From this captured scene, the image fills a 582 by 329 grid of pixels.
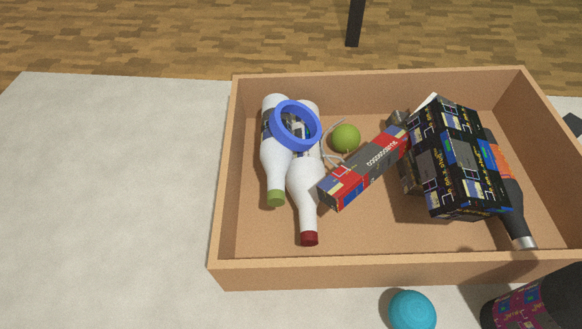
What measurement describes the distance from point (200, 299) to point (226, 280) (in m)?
0.083

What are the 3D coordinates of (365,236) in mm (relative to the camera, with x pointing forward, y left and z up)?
(558, -133, -130)

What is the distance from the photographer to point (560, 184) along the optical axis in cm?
54.9

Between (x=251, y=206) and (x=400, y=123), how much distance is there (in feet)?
1.118

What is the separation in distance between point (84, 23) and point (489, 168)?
2.723 meters

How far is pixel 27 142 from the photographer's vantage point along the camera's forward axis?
0.711 meters

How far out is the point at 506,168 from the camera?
0.545 metres

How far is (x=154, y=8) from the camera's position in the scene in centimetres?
234.7

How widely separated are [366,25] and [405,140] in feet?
6.198

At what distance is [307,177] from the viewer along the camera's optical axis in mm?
548

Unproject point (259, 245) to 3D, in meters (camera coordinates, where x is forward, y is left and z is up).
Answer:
(0.553, 0.055, -0.143)

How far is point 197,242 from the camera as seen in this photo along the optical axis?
22.11 inches

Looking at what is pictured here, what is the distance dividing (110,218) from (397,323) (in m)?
0.531

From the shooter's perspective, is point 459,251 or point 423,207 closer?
point 459,251

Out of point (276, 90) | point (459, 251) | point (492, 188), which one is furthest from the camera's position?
point (276, 90)

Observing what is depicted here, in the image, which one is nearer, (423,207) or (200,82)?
(423,207)

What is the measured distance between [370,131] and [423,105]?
0.427 ft

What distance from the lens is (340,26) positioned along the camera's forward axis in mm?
2150

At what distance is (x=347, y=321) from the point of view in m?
0.482

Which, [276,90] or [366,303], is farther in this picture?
[276,90]

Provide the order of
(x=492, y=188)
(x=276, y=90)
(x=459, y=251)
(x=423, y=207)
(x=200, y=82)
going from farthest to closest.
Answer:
(x=200, y=82), (x=276, y=90), (x=423, y=207), (x=459, y=251), (x=492, y=188)

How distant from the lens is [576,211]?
51.8 cm

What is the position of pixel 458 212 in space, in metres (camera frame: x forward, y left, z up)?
(0.436, -0.235, -0.067)
